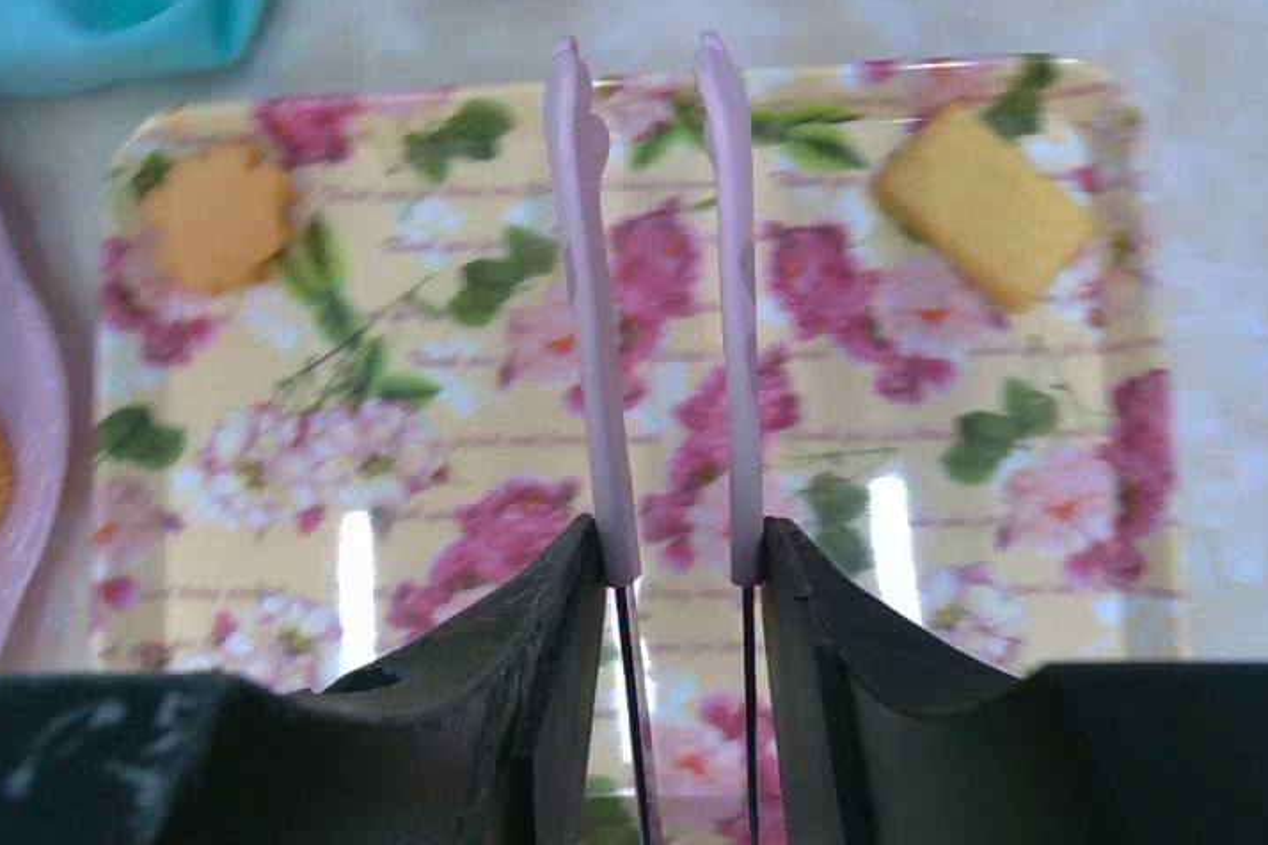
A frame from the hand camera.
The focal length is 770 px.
### Is the yellow biscuit at (961, 187) more than 1 in wide from edge to edge? (yes/no)
yes

### For the yellow biscuit at (961, 187) to end up at the floral tray at (345, 462), does it shift right or left?
left

### Considering only the image's vertical axis, to reach the floral tray at (345, 462), which way does the yellow biscuit at (961, 187) need to move?
down

